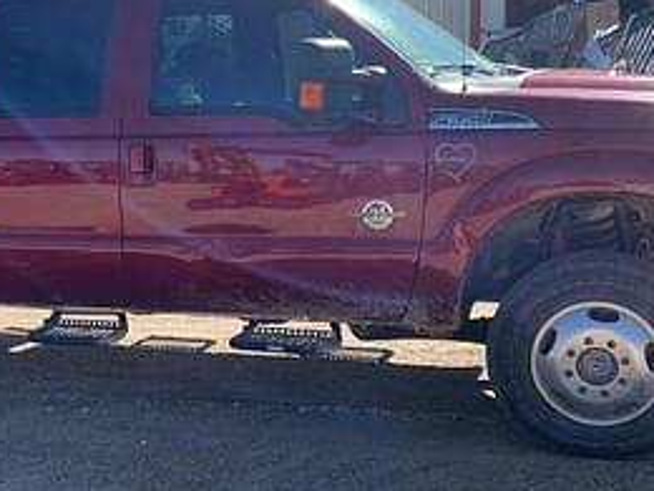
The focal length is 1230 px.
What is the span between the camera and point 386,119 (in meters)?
5.21

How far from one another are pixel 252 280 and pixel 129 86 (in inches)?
40.8

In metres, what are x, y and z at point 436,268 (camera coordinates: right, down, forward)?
(0.45, 0.10, 5.29)

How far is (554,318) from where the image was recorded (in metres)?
5.18

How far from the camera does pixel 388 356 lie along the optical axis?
695 cm

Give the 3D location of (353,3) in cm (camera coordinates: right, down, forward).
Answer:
(11, -107, 552)

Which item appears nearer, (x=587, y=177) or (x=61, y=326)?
(x=587, y=177)

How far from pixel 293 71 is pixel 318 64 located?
18 cm

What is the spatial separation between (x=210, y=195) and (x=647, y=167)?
5.94ft

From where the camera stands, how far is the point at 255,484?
16.1 ft

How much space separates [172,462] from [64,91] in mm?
1789

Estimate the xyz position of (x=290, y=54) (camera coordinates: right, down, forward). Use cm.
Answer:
(-16, -83, 540)

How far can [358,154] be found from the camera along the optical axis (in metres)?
5.27

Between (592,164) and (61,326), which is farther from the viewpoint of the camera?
(61,326)

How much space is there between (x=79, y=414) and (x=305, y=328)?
117cm

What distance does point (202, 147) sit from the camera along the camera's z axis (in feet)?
17.8

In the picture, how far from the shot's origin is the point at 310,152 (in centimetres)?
532

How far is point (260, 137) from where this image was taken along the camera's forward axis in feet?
17.6

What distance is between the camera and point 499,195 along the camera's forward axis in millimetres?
5140

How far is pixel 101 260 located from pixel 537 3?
76.2ft
